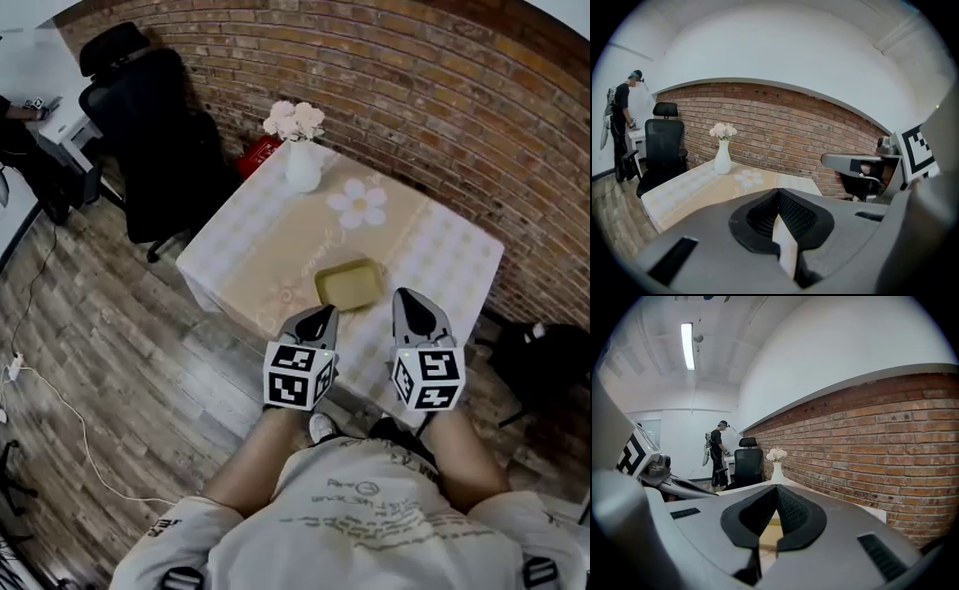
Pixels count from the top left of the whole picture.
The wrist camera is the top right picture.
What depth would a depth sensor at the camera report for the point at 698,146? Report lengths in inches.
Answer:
About 31.4 inches.
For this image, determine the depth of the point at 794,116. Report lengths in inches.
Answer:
About 28.6 inches.
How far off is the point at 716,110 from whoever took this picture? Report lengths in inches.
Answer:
About 28.8 inches.
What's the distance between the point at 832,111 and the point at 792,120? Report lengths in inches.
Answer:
About 15.5 inches.
